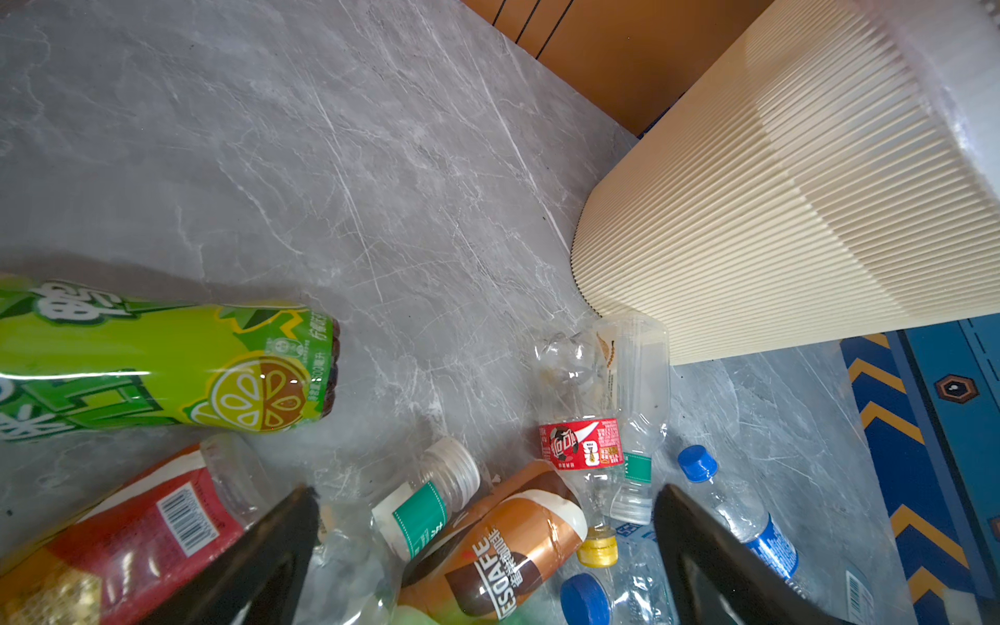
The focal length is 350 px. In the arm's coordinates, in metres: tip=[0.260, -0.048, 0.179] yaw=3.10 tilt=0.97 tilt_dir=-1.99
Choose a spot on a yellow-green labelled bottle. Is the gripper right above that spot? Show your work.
Yellow-green labelled bottle: at (162, 362)
Spot straight below the gripper: (362, 487)
Error right in the picture: about -0.104 m
Error up in the picture: about 0.052 m
Picture right, in the arm's axes = (cos(yaw), sin(yaw)) = (cos(3.10), sin(3.10)) = (-0.999, 0.042)
Picture up, in the arm's axes = (-sin(yaw), cos(yaw)) = (-0.042, -0.999)
Move = error right * picture right + error up * picture up = -0.104 * (-0.999, 0.042) + 0.052 * (-0.042, -0.999) = (0.102, -0.056) m
New position = tip + move = (0.260, -0.048) + (0.102, -0.056) = (0.362, -0.104) m
Distance to move = sqrt(0.102^2 + (-0.056)^2) = 0.116 m
Lined up (within 0.02 m)? 0.116 >= 0.02, so no
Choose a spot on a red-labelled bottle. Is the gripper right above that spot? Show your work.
Red-labelled bottle: at (136, 530)
Spot straight below the gripper: (362, 487)
Error right in the picture: about -0.096 m
Error up in the picture: about -0.010 m
Picture right, in the arm's axes = (cos(yaw), sin(yaw)) = (cos(3.10), sin(3.10)) = (-0.999, 0.042)
Picture up, in the arm's axes = (-sin(yaw), cos(yaw)) = (-0.042, -0.999)
Move = error right * picture right + error up * picture up = -0.096 * (-0.999, 0.042) + (-0.010) * (-0.042, -0.999) = (0.096, 0.006) m
New position = tip + move = (0.260, -0.048) + (0.096, 0.006) = (0.356, -0.042) m
Distance to move = sqrt(0.096^2 + 0.006^2) = 0.096 m
Lined up (within 0.02 m)? 0.096 >= 0.02, so no
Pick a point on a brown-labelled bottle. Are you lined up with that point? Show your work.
Brown-labelled bottle: at (514, 546)
Spot straight below the gripper: (362, 487)
Error right in the picture: about 0.078 m
Error up in the picture: about -0.029 m
Picture right, in the arm's axes = (cos(yaw), sin(yaw)) = (cos(3.10), sin(3.10)) = (-0.999, 0.042)
Picture up, in the arm's axes = (-sin(yaw), cos(yaw)) = (-0.042, -0.999)
Move = error right * picture right + error up * picture up = 0.078 * (-0.999, 0.042) + (-0.029) * (-0.042, -0.999) = (-0.077, 0.032) m
New position = tip + move = (0.260, -0.048) + (-0.077, 0.032) = (0.183, -0.016) m
Distance to move = sqrt((-0.077)^2 + 0.032^2) = 0.083 m
Lined up (within 0.02 m)? 0.083 >= 0.02, so no
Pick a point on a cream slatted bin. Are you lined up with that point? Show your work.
Cream slatted bin: at (784, 216)
Spot straight below the gripper: (362, 487)
Error right in the picture: about 0.208 m
Error up in the picture: about 0.148 m
Picture right, in the arm's axes = (cos(yaw), sin(yaw)) = (cos(3.10), sin(3.10)) = (-0.999, 0.042)
Picture up, in the arm's axes = (-sin(yaw), cos(yaw)) = (-0.042, -0.999)
Move = error right * picture right + error up * picture up = 0.208 * (-0.999, 0.042) + 0.148 * (-0.042, -0.999) = (-0.214, -0.139) m
New position = tip + move = (0.260, -0.048) + (-0.214, -0.139) = (0.046, -0.187) m
Distance to move = sqrt((-0.214)^2 + (-0.139)^2) = 0.255 m
Lined up (within 0.02 m)? 0.255 >= 0.02, so no
